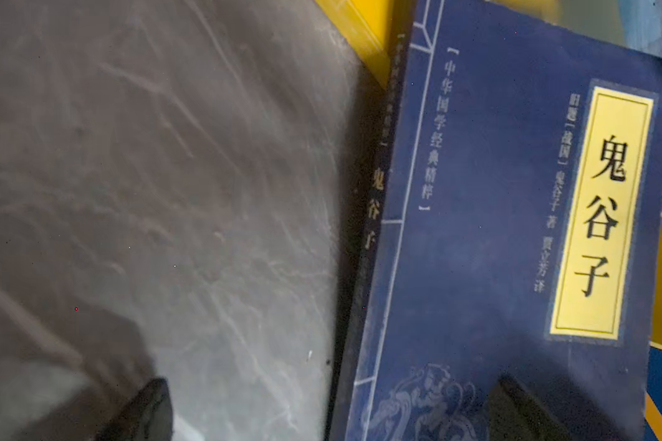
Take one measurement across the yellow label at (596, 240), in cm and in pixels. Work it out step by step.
Real span ≈ 9.1 cm
Opposite edges: (582, 336), (620, 91)
Span in the image = √((620 - 582)² + (336 - 91)²) = 248 px
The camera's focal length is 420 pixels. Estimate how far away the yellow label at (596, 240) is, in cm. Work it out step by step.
Depth = focal length · real span / span in the image = 420 · 9.1 / 248 = 15.4 cm
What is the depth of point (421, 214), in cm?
13.3
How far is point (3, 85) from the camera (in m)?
0.076
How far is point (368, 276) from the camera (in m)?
0.131
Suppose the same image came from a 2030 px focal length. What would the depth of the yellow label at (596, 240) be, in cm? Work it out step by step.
Depth = focal length · real span / span in the image = 2030 · 9.1 / 248 = 74.5 cm
